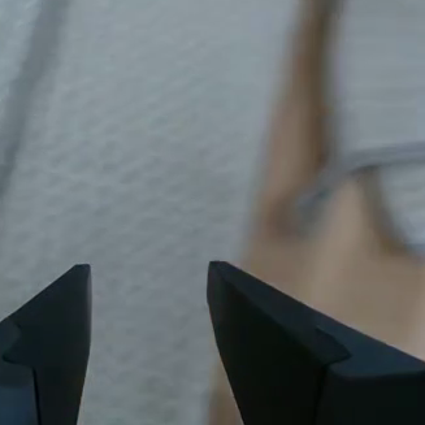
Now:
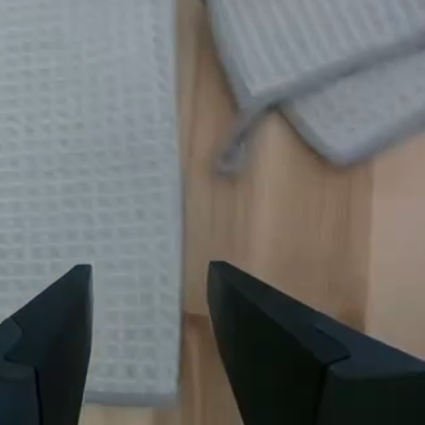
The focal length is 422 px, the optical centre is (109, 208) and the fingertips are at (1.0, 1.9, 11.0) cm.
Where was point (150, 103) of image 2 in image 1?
[244, 122]
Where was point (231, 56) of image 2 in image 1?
[341, 96]
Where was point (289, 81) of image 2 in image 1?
[393, 146]
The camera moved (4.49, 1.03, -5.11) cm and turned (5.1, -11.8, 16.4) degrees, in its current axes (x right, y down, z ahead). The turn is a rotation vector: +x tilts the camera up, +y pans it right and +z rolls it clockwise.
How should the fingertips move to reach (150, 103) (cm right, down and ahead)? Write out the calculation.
Same point in image 1: (244, 122)
Lens distortion: small
Without the rotation = (244, 122) rotated by (-5.1, 11.8, -16.4) degrees = (315, 105)
Disparity in x = 315 − 150 = 165 px
Pixels from centre = 315 − 109 = 206 px
Depth = (focal length × move right − pixels from centre × move ahead) / disparity = (422 × 4.49 − 206 × (-5.11)) / 165 = (1894.78 − (-1052.66)) / 165 = 2947.44 / 165 = 17.9 cm
Right of the camera = (x − centre x) × depth / focal length = (150 − 109) × 17.9 / 422 = 1.7 cm
Down from the camera = (y − centre y) × depth / focal length = (103 − 208) × 17.9 / 422 = -4.5 cm
Offset = (right, down, depth) − fingertips = (1.7, -4.5, 17.9) − (1.0, 1.9, 11.0) = (0.7, -6.4, 6.9) cm
Between the fingers? no
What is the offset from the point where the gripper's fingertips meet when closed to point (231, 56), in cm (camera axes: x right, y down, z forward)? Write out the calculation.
Same point in image 1: (341, 96)
Lens distortion: small
Without the rotation = (341, 96) rotated by (-5.1, 11.8, -16.4) degrees = (417, 42)
Disparity in x = 417 − 231 = 186 px
Pixels from centre = 417 − 109 = 308 px
Depth = (focal length × move right − pixels from centre × move ahead) / disparity = (422 × 4.49 − 308 × (-5.11)) / 186 = (1894.78 − (-1573.88)) / 186 = 3468.66 / 186 = 18.6 cm
Right of the camera = (x − centre x) × depth / focal length = (231 − 109) × 18.6 / 422 = 5.4 cm
Down from the camera = (y − centre y) × depth / focal length = (56 − 208) × 18.6 / 422 = -6.7 cm
Offset = (right, down, depth) − fingertips = (5.4, -6.7, 18.6) − (1.0, 1.9, 11.0) = (4.4, -8.6, 7.6) cm
Between the fingers? no
